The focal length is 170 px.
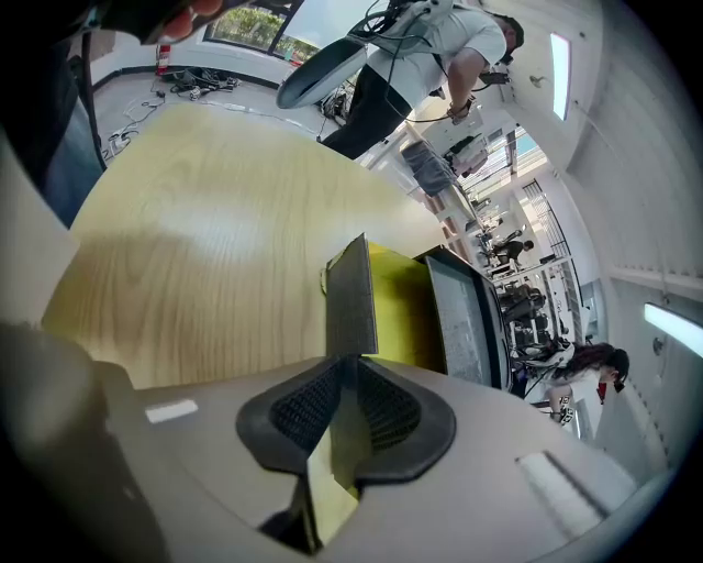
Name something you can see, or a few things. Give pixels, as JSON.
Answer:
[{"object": "box", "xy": [467, 320]}]

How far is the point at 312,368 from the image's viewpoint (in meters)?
0.09

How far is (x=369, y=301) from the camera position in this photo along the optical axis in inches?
4.42

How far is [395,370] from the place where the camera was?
0.09 m

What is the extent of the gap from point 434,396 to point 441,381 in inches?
0.64

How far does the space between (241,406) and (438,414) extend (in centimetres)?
7.3

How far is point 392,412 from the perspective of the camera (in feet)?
0.22

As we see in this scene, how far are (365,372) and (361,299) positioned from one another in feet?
0.16

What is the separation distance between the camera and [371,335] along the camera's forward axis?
0.10 meters

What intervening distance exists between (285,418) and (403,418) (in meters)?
0.05

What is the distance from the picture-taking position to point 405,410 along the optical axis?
0.06 meters

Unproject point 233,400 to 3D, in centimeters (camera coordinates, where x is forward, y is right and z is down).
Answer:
(4.7, -4.6, 4.9)

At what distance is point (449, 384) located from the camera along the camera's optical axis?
0.07 metres

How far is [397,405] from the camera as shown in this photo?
67mm

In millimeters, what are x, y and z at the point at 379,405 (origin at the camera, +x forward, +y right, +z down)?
(78, 16, 73)
